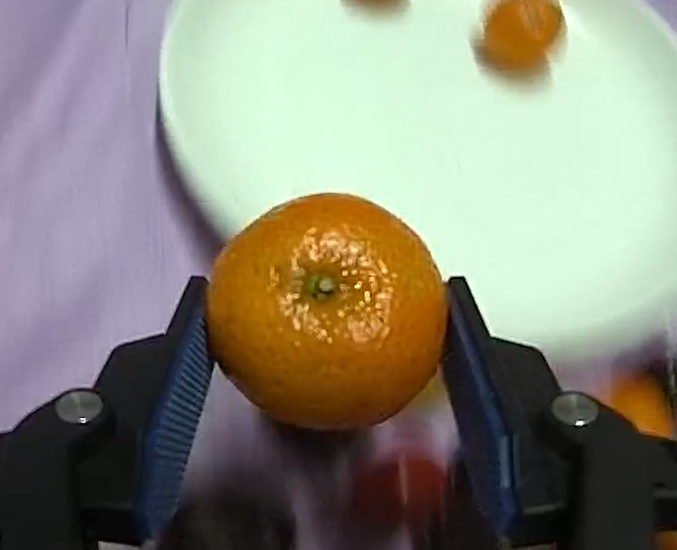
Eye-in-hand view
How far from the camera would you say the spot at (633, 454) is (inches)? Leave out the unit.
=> 2.7
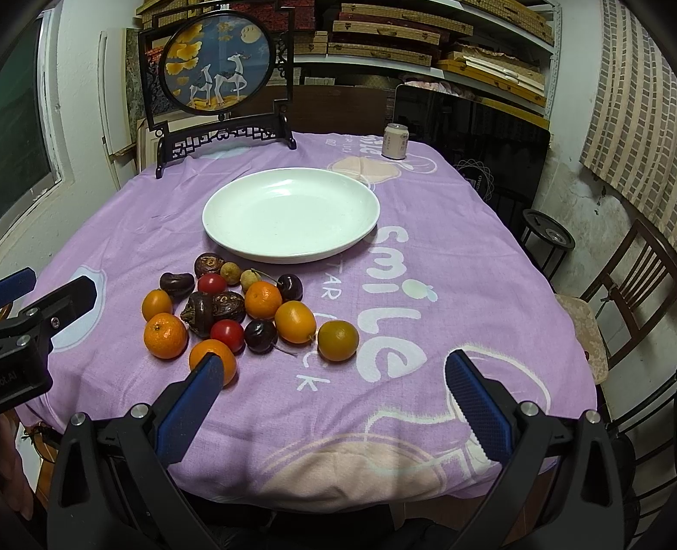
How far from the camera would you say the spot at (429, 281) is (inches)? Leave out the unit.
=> 12.2
